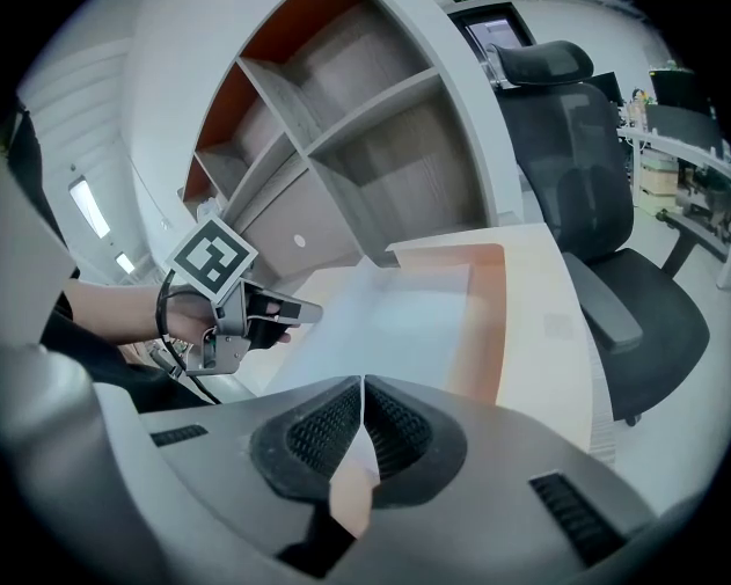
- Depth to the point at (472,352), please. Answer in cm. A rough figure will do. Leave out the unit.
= 16
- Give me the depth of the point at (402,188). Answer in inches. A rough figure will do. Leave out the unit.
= 14
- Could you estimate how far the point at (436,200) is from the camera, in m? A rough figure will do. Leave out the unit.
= 0.35
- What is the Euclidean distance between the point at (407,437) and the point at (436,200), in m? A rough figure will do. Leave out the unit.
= 0.42
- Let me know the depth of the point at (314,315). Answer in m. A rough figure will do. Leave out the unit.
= 0.23
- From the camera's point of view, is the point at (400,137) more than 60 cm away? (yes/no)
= No.
